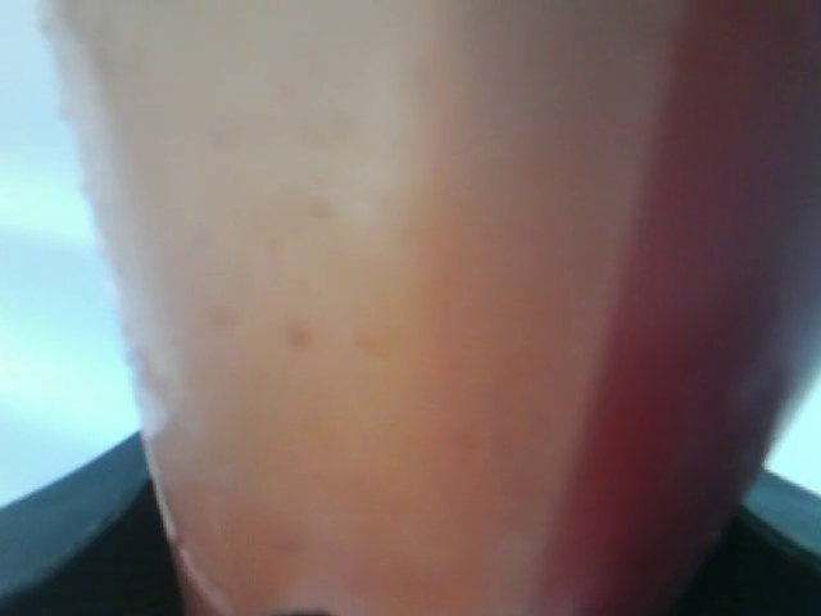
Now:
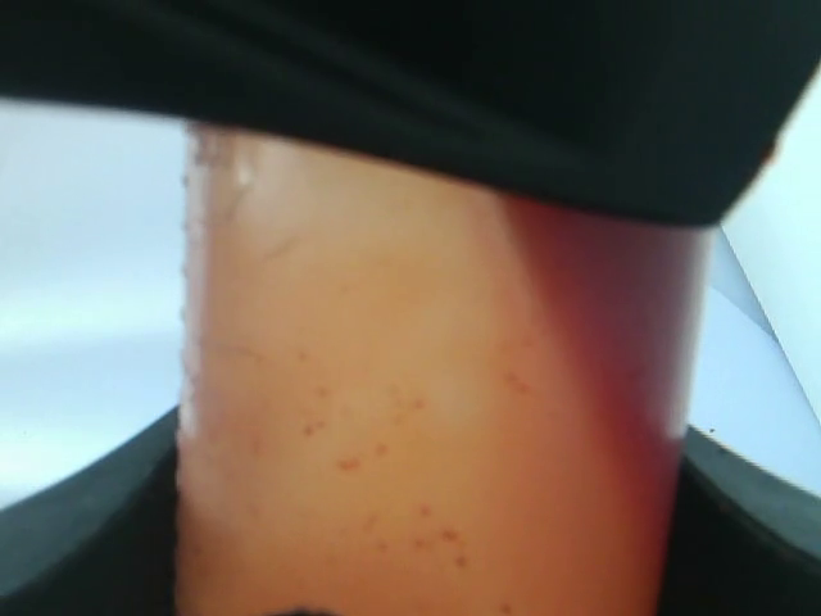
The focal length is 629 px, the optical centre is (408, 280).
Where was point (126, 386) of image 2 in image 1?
[43, 283]
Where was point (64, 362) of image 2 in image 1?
out of view
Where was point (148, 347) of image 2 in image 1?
[79, 249]
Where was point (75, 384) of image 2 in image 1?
out of view
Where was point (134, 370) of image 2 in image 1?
[57, 268]
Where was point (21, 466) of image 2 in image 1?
out of view
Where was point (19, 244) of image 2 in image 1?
out of view
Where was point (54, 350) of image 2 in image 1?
out of view
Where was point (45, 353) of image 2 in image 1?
out of view
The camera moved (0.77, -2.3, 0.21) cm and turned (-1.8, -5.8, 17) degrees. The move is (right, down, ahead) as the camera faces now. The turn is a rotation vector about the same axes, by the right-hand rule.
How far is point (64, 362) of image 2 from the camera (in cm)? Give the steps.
In image 1: out of view, so can't triangulate
Depth ≈ 47.5 cm
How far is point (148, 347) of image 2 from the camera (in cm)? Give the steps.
In image 1: (79, 249)
Lens distortion: small
Without the rotation = (79, 249) rotated by (1.8, 5.8, -17) degrees = (158, 315)
Shift in y = 315 - 347 = -32 px
Pixels from centre = 315 - 280 = 35 px
Depth = (focal length · move down - pixels from centre · move ahead) / shift = (629 · (-2.3) - 35 · 0.21) / (-32) = (-1446.7 - 7.35) / (-32) = -1454.05 / (-32) = 45.4 cm
